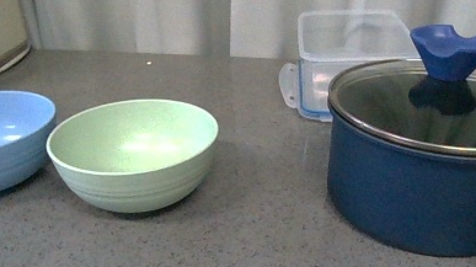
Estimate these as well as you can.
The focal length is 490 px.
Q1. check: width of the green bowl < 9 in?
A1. yes

